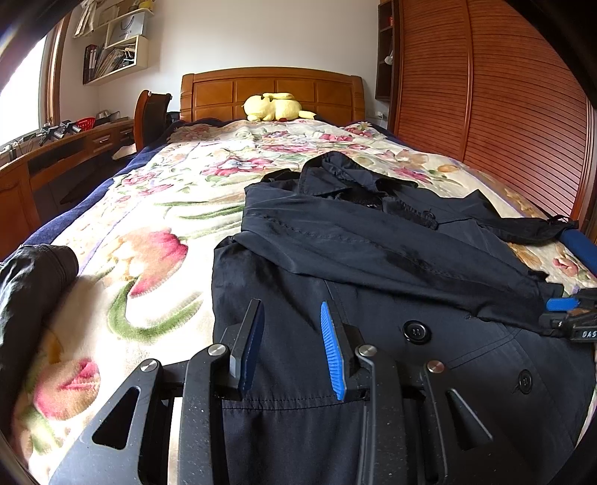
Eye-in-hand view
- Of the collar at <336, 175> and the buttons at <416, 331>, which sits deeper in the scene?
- Between the buttons at <416, 331> and the collar at <336, 175>, the one that lies farther from the camera is the collar.
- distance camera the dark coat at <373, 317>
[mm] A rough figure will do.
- The dark coat at <373, 317> lies at roughly 174 mm from the camera.
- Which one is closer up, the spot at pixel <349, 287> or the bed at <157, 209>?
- Between the spot at pixel <349, 287> and the bed at <157, 209>, the lens is nearest to the spot at pixel <349, 287>.
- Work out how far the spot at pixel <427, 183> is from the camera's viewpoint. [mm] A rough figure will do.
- Seen from the camera, the spot at pixel <427, 183> lies at a depth of 538 mm.
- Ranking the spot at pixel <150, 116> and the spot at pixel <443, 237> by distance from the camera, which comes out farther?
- Checking the spot at pixel <150, 116> against the spot at pixel <443, 237>, the farther from the camera turns out to be the spot at pixel <150, 116>.
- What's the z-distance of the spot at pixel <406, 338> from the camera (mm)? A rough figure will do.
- In camera coordinates, the spot at pixel <406, 338> has a depth of 151 mm.
